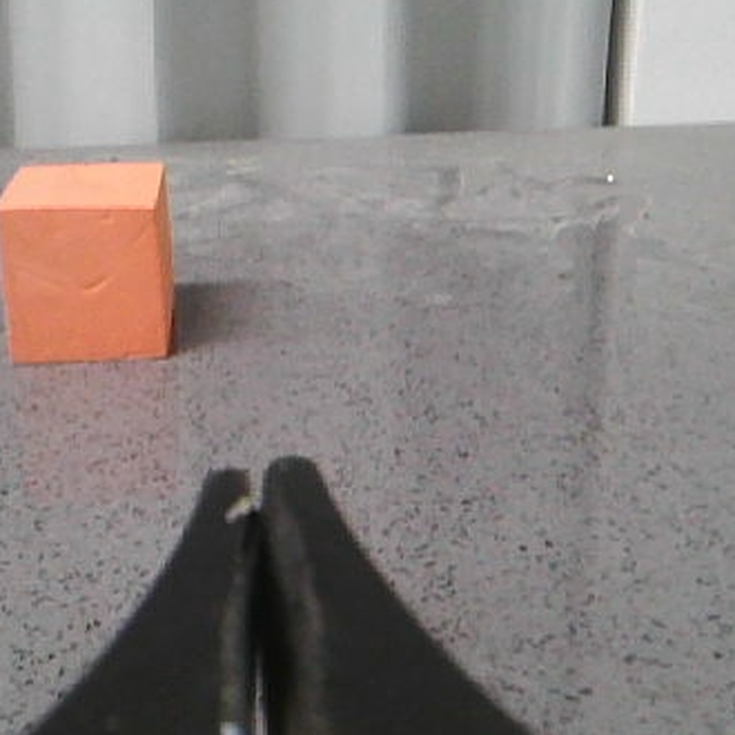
Q: lateral offset of the orange cube from the end effector's fingertips. Roughly is fine.
Answer: 3 in left
How much reach is still needed along the approach axis to get level with the orange cube? Roughly is fine.
Answer: 11 in
